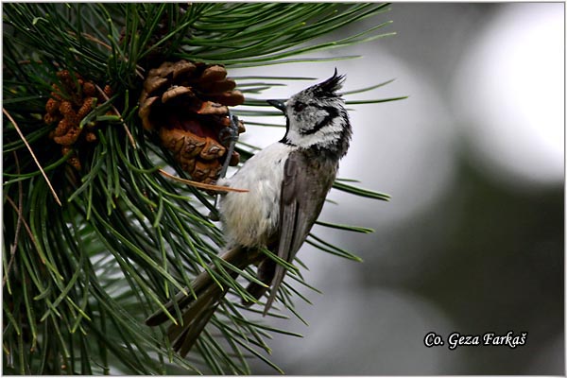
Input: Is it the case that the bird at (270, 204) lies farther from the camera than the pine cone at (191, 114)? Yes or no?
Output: Yes
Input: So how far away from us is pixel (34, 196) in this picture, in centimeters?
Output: I'd say 33.2 cm.
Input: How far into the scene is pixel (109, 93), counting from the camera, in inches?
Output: Close to 13.3 in.
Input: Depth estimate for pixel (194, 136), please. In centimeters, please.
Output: Estimated at 34.3 cm.
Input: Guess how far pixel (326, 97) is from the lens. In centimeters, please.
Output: Estimated at 44.4 cm.
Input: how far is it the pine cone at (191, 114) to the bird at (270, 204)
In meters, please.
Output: Somewhere around 0.097 m.
